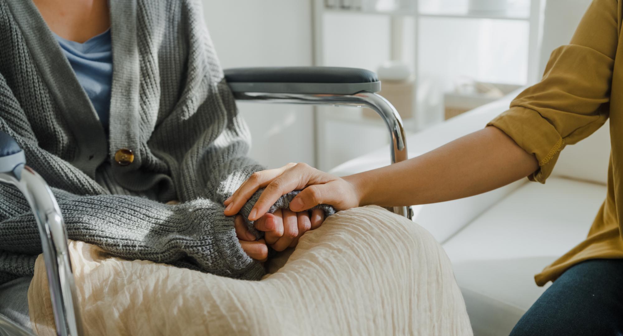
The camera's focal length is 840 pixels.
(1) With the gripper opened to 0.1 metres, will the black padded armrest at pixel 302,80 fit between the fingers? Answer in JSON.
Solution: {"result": true}
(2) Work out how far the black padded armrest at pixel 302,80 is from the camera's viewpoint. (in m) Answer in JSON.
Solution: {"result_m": 1.41}
